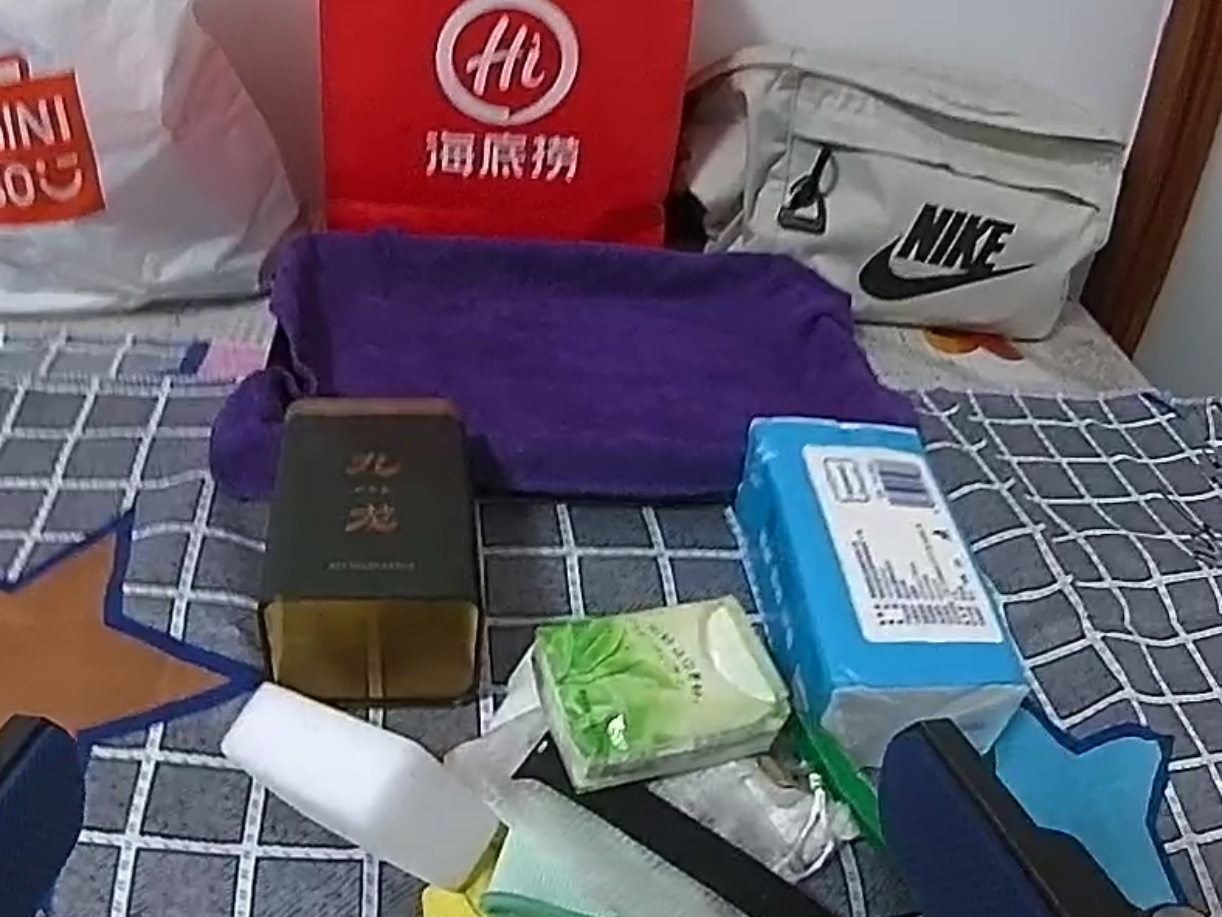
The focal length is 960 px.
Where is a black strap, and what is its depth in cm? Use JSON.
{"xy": [703, 860], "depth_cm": 28.1}
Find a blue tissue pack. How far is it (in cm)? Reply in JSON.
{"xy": [870, 571], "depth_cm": 35.5}
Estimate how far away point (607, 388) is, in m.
0.539
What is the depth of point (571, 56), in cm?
54.1
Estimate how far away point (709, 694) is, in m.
0.292
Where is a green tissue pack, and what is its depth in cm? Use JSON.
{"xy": [655, 688], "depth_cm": 29.0}
